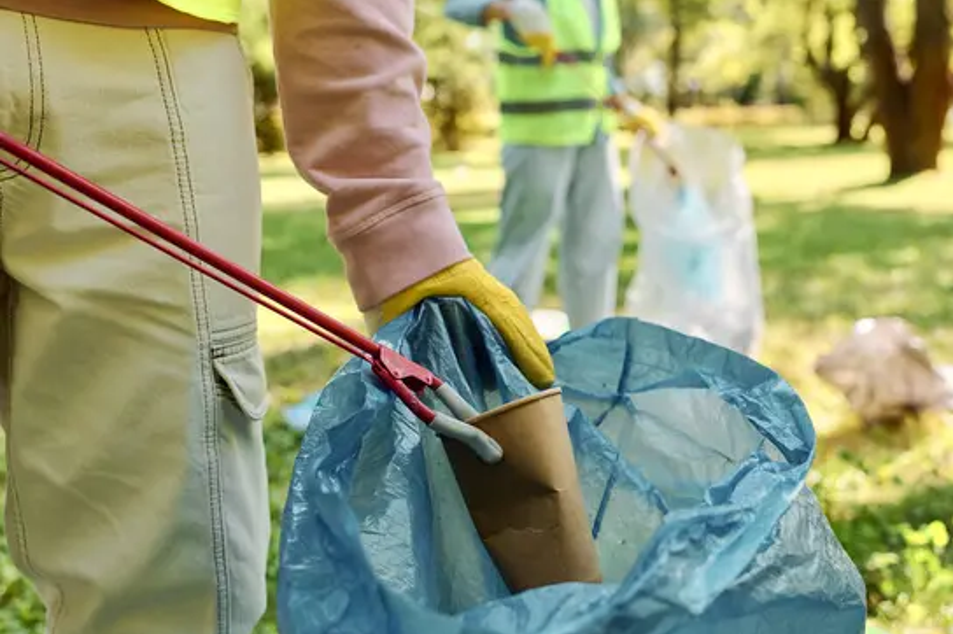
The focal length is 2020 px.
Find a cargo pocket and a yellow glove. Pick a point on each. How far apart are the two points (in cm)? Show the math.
Cargo pocket: pixel (244, 487), depth: about 172.2 cm
Yellow glove: pixel (487, 305), depth: about 169.7 cm
Offset in the image plane: about 26.0 cm
Depth offset = 172.2 - 169.7 = 2.5 cm
Straight-line distance = sqrt(offset in the image plane^2 + depth offset^2) = sqrt(26.0^2 + 2.5^2) = 26.1 cm
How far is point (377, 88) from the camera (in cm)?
170.9
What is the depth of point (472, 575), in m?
1.716
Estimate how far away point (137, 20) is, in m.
1.665
